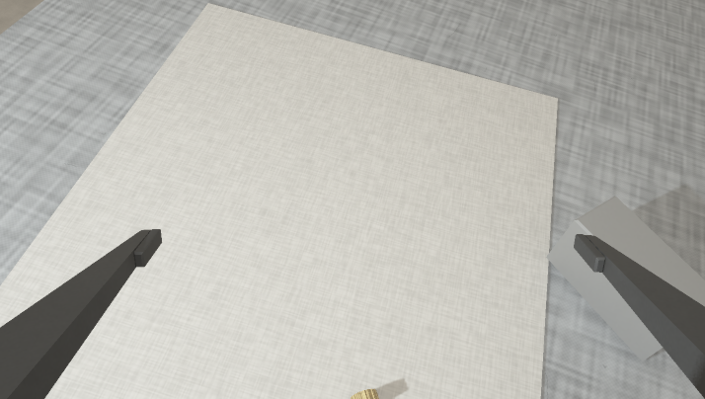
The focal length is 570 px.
The point at (449,157) appears at a camera distance of 418 millimetres.
The camera sees the block at (641,250) at a depth of 332 millimetres.
The point at (257,185) has a depth from the camera of 383 millimetres.
From the block at (641,250) to the point at (522,342) it is 87 millimetres.
The z-distance from the camera to the point at (522,342) is 339 millimetres.
From the camera, the point at (233,17) is more distant than the point at (120,344) by 173 millimetres.
The real-world distance between the point at (449,157) and the point at (257,185) is approximately 141 millimetres.
Looking through the camera, the point at (461,144) is about 428 millimetres away.
